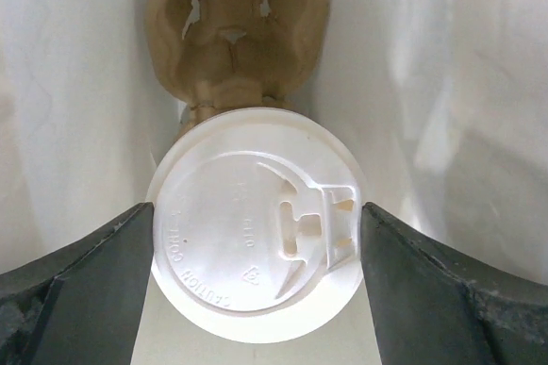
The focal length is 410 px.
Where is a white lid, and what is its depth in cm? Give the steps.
Position in the image: (256, 186)
Edge pixels: (255, 108), (255, 342)
Apparent span = 342 - 108 = 234 px
Physical span ≈ 8.7 cm
Depth = focal length · physical span / apparent span = 410 · 8.7 / 234 = 15.2 cm
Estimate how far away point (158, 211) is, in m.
0.145
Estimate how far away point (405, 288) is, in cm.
9.8
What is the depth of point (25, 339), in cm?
6.5
